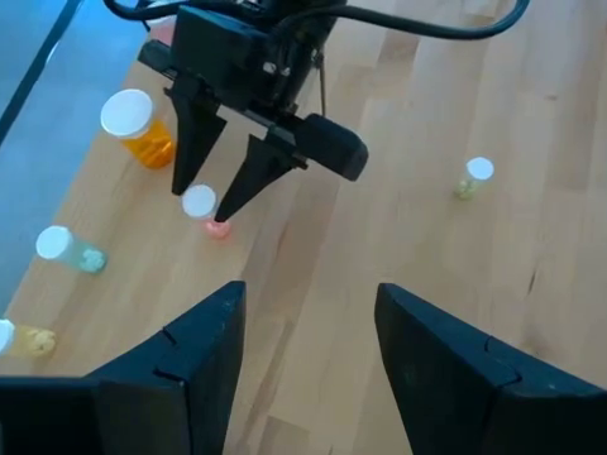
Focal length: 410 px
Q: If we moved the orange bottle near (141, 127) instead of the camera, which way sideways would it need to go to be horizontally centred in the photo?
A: right
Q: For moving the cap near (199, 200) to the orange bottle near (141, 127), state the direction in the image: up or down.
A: up
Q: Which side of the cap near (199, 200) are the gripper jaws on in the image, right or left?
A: right
